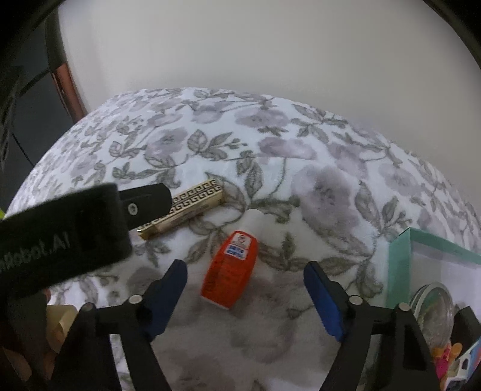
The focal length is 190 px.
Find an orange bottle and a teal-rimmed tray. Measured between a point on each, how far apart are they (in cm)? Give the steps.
Orange bottle: at (231, 268), depth ≈ 11.0 cm
Teal-rimmed tray: at (397, 259), depth ≈ 10.9 cm
Offset in the image plane ≈ 13.4 cm
Depth offset = 11.0 - 10.9 = 0.1 cm
Distance = √(offset in the image plane² + depth offset²) = √(13.4² + 0.1²) = 13.4 cm
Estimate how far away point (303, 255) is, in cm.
13.3
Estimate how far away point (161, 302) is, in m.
0.074
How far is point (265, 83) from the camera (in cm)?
28.9
